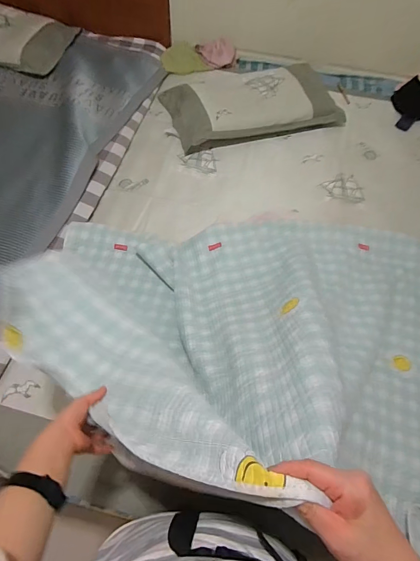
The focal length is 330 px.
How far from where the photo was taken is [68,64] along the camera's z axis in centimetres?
168.0

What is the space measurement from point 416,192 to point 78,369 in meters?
1.429

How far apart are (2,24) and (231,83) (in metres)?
1.204

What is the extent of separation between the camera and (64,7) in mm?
1846

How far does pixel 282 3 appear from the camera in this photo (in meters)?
1.605

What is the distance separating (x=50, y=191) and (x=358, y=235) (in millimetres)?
1154

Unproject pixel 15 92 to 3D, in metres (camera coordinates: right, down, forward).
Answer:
(-0.912, -0.875, 1.598)

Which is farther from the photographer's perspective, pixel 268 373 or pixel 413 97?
pixel 413 97

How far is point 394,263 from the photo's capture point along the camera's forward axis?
1137 mm

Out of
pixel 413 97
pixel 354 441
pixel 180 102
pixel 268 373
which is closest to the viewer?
pixel 268 373

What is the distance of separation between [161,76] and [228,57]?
1.173 feet

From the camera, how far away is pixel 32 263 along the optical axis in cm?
76.9

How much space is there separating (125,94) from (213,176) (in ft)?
2.116

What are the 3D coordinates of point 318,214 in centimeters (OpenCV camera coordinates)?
(41.4, -24.6, 127.6)

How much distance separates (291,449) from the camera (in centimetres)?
41.4

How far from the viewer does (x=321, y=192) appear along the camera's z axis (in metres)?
1.355

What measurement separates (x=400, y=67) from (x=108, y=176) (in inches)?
58.20

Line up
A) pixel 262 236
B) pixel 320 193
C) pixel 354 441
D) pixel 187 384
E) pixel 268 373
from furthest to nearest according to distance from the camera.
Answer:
pixel 320 193
pixel 262 236
pixel 354 441
pixel 268 373
pixel 187 384

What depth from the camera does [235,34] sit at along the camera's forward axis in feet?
5.734

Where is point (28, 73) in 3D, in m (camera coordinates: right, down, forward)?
(-0.888, -1.006, 1.669)

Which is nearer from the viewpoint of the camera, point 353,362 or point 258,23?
point 353,362

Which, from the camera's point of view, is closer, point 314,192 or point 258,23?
point 314,192

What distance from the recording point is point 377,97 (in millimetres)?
1706
